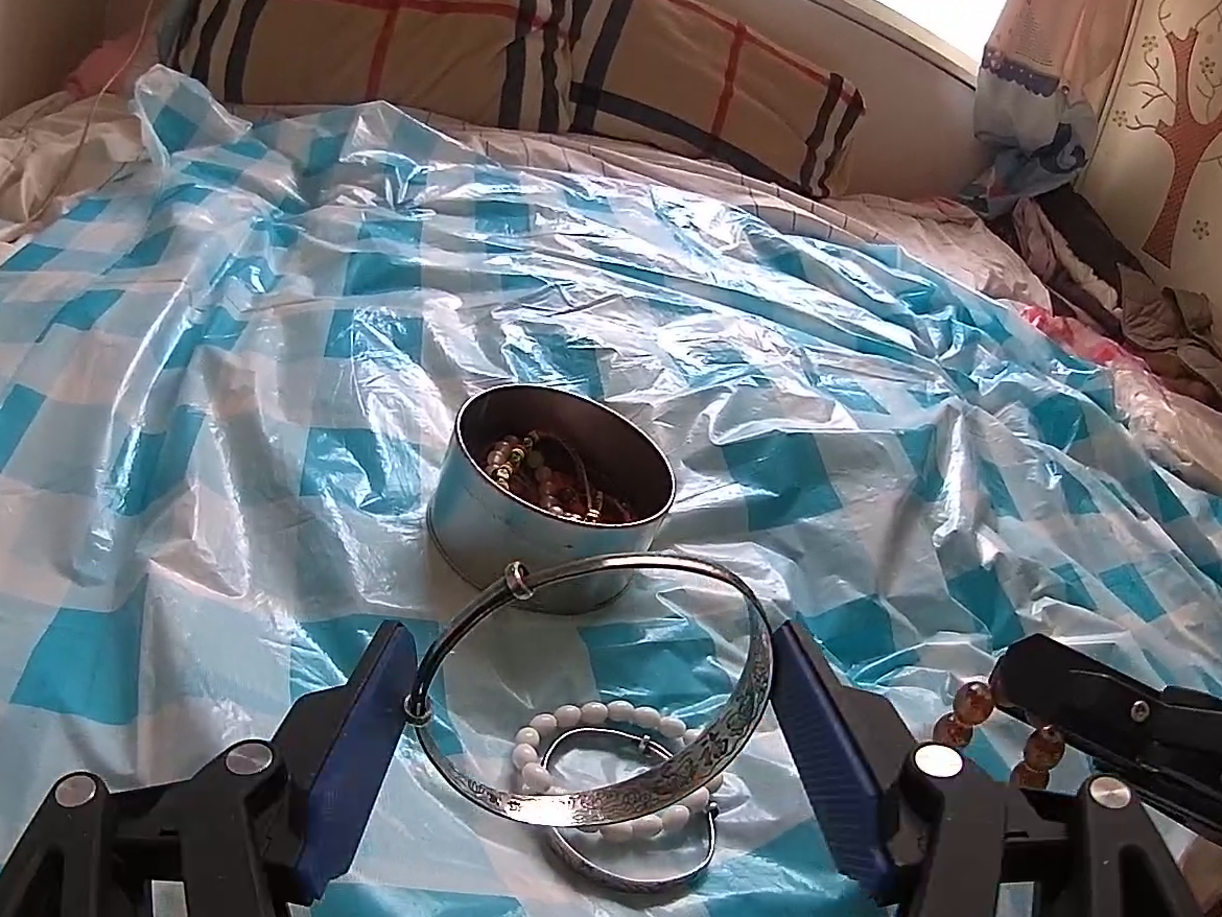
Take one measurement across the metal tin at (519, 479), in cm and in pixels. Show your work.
Actual size: about 10.8 cm
Edge pixels: (432, 499), (658, 449)
Apparent size = sqrt((658 - 432)^2 + (499 - 449)^2) = 231 px
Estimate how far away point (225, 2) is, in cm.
65.5
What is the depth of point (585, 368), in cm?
40.4
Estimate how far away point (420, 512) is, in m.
0.277
